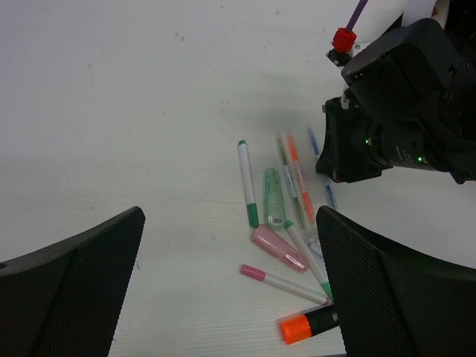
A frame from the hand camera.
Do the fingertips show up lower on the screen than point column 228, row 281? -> nope
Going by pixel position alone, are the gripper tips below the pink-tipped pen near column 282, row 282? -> nope
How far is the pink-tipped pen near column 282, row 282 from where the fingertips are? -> 25.1cm
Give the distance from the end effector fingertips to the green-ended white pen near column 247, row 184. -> 25.1cm
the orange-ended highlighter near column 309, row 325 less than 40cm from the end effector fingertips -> yep
